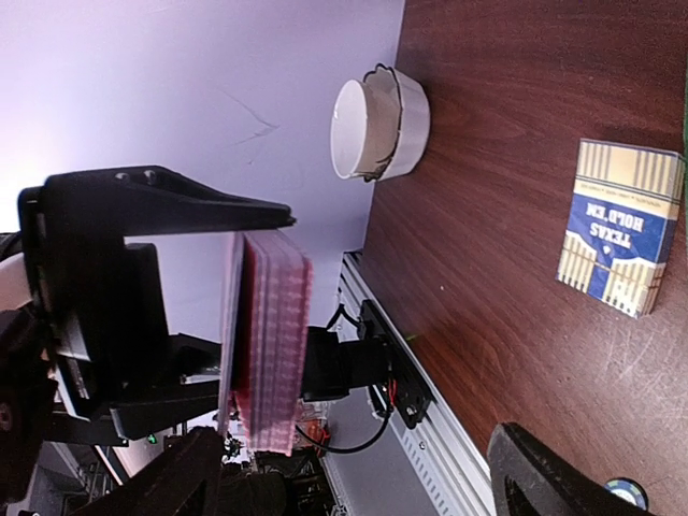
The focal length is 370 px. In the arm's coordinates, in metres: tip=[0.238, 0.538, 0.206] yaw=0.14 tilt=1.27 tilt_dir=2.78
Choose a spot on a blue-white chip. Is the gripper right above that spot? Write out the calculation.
Blue-white chip: at (625, 488)
Where the gripper would land: (659, 351)
Offset right in the picture ≈ -0.008 m
Offset up in the picture ≈ -0.094 m
Picture right, in the arm's axes = (cos(yaw), sin(yaw)) = (cos(0.14), sin(0.14)) = (0.990, 0.140)
Picture up, in the arm's axes = (-sin(yaw), cos(yaw)) = (-0.140, 0.990)
Move = offset right × picture right + offset up × picture up = -0.008 × (0.990, 0.140) + (-0.094) × (-0.140, 0.990) = (0.005, -0.094) m
Target = tip + move = (0.238, 0.538) + (0.005, -0.094) = (0.243, 0.444) m
Distance to move = √(0.005² + (-0.094)²) = 0.094 m
Lined up (within 0.02 m)? 0.094 ≥ 0.02, so no
